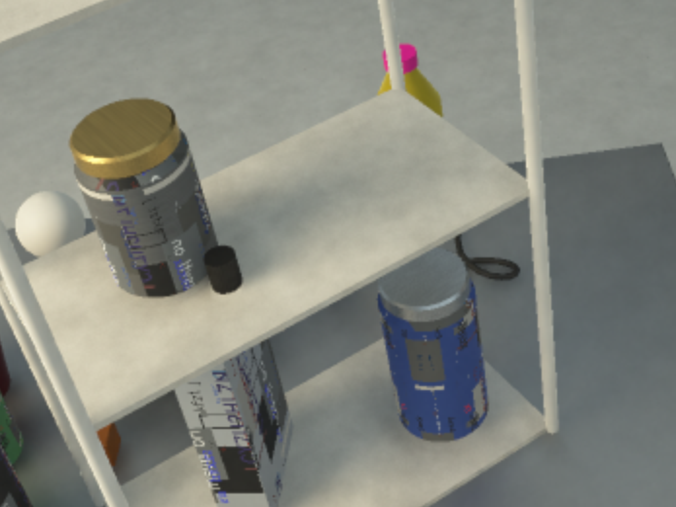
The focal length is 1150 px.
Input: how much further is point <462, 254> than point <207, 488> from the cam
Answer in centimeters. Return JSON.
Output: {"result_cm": 15.0}
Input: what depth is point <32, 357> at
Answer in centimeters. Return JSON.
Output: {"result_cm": 79.4}
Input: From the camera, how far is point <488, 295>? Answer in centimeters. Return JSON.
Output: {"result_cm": 100.8}
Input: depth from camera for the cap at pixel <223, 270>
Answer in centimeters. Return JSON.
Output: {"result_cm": 69.2}
